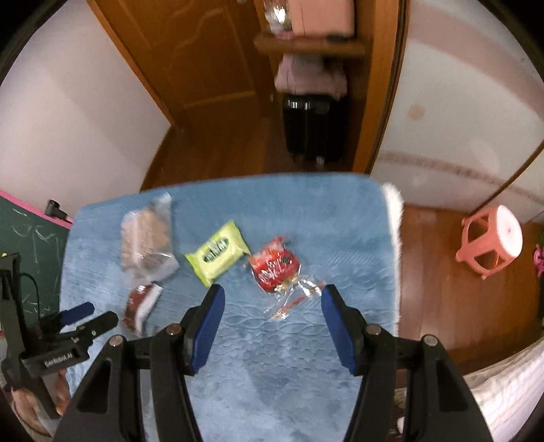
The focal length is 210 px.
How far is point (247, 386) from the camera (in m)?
0.19
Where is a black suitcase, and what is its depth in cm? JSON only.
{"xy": [313, 126], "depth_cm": 77.9}
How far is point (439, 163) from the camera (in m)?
0.55
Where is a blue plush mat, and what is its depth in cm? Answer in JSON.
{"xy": [306, 211], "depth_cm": 24.0}
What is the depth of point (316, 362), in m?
0.18
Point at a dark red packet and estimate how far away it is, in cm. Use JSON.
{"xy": [138, 303], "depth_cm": 23.1}
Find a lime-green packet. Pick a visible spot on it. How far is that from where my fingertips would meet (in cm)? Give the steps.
Where the fingertips would meet: at (274, 291), depth ≈ 12.9 cm
Lime-green packet: at (218, 255), depth ≈ 22.7 cm
Forward = object depth - fingertip depth = 22.7 - 12.9 = 9.8 cm
Right of the fingertips ≈ -6.2 cm
Down from the fingertips ≈ -1.3 cm
Total distance = sqrt(forward^2 + right^2 + down^2) = sqrt(9.8^2 + (-6.2)^2 + (-1.3)^2) = 11.7 cm
